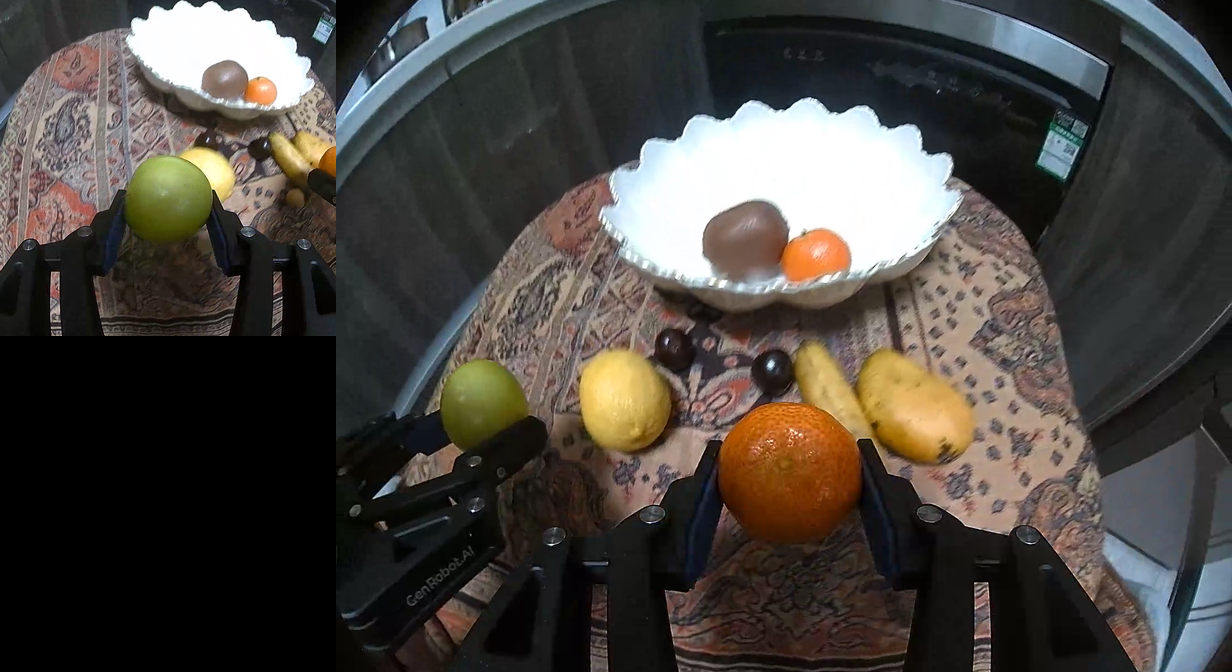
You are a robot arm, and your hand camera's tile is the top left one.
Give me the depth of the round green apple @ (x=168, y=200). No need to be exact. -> 9 centimeters, roughly.
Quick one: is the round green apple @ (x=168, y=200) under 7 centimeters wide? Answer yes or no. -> Yes
